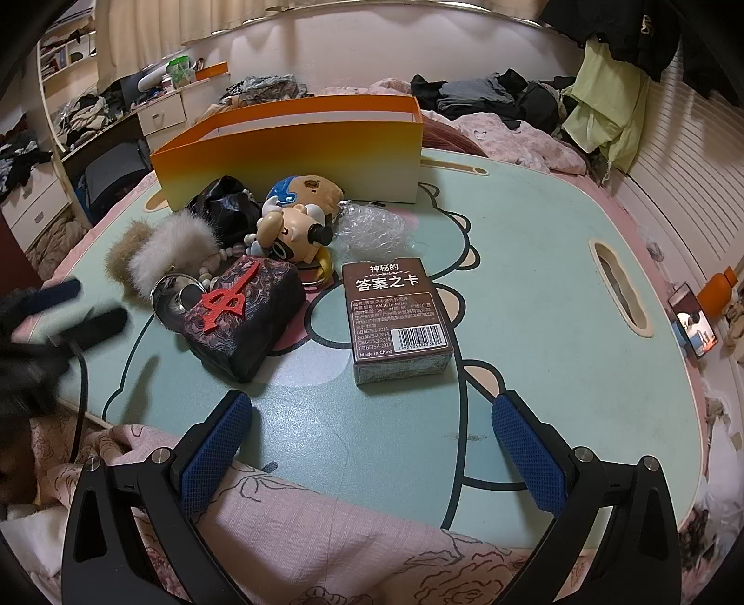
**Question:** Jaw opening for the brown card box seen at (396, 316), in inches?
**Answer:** roughly 1.6 in

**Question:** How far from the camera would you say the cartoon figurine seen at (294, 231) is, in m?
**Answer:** It's about 0.140 m away.

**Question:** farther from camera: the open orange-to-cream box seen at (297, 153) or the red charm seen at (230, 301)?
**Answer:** Farther: the open orange-to-cream box

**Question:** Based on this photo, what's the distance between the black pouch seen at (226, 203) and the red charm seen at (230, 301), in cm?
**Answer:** It comes to 7.2 cm.

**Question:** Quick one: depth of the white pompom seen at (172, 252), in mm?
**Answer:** I'd say 126 mm.

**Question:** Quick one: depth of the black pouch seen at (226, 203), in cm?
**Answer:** Around 14.6 cm.

